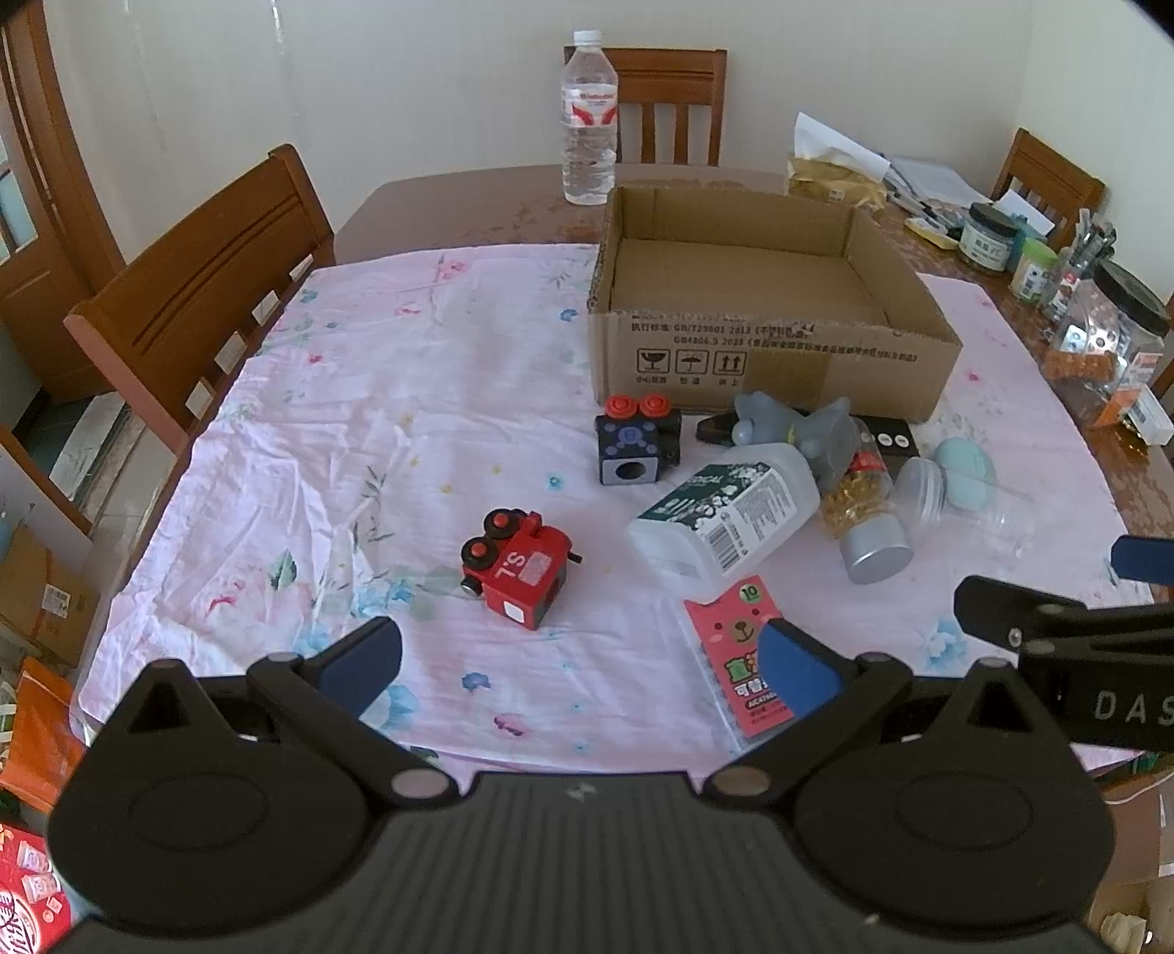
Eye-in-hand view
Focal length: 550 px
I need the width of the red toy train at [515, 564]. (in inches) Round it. approximately 2 in
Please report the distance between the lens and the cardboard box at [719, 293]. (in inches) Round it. approximately 17 in
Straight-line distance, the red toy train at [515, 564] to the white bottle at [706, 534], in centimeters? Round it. approximately 9 cm
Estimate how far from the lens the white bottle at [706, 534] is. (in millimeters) approximately 228 mm
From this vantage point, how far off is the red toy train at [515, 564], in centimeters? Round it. approximately 26 cm
